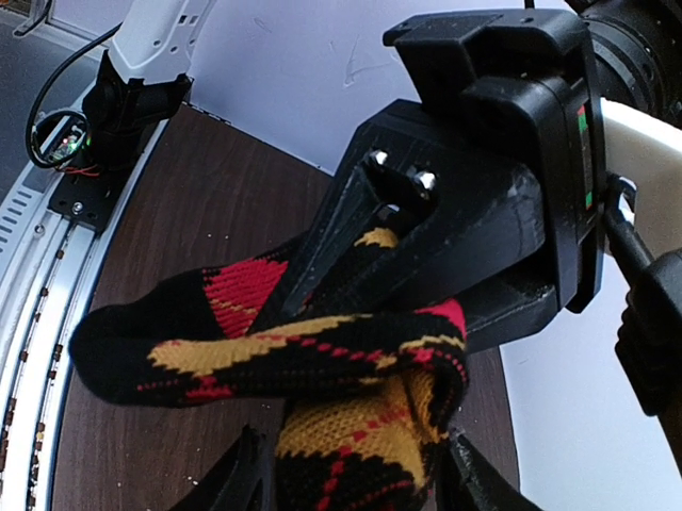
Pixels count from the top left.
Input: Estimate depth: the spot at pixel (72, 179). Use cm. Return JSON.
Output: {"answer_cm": 30.2}
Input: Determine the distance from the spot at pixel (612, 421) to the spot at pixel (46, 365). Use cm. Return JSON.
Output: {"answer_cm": 79.0}
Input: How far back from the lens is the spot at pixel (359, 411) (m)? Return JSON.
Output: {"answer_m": 0.061}
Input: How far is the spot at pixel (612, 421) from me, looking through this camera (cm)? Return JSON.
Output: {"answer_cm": 46.9}
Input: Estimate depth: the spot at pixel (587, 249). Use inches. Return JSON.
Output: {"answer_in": 3.8}
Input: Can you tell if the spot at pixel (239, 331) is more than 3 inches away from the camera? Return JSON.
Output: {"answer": true}
